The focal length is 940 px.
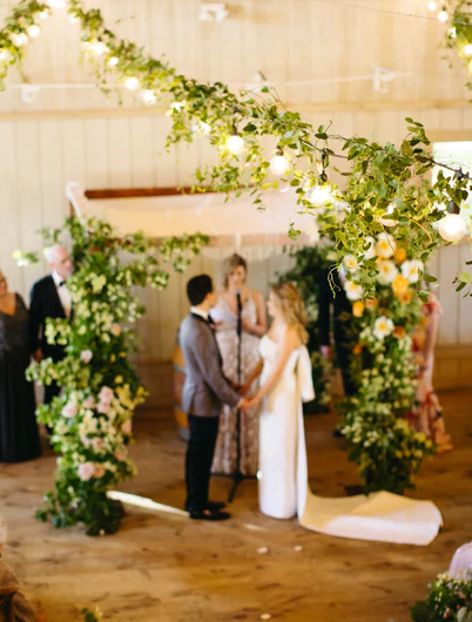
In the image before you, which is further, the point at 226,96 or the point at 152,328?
the point at 152,328

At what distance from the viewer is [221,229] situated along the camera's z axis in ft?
22.5

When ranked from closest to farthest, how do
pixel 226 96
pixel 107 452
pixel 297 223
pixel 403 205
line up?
pixel 403 205 < pixel 226 96 < pixel 107 452 < pixel 297 223

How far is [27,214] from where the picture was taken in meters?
7.86

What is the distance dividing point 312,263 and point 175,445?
1.84m

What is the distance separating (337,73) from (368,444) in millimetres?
3456

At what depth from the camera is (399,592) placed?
5015 mm

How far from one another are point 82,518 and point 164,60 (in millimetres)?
3883

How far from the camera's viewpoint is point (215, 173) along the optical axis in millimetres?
4731

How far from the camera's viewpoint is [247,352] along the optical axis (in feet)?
21.5

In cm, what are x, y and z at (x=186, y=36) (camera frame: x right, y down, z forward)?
(-41, -225, 770)

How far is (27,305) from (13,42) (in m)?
2.90

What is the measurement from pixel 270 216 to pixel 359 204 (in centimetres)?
375

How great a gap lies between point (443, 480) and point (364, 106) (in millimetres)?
3280

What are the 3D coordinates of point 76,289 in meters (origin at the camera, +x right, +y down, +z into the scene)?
(-0.96, -0.13, 5.69)

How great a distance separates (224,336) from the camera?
21.5ft

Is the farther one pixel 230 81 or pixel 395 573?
pixel 230 81

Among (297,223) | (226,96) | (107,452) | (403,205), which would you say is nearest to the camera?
(403,205)

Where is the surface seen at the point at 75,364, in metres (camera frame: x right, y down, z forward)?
(-0.96, 0.32, 5.67)

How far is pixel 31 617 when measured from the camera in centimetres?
412

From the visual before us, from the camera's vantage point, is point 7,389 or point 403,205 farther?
point 7,389

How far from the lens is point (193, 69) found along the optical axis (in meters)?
7.75

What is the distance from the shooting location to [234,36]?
25.4 feet
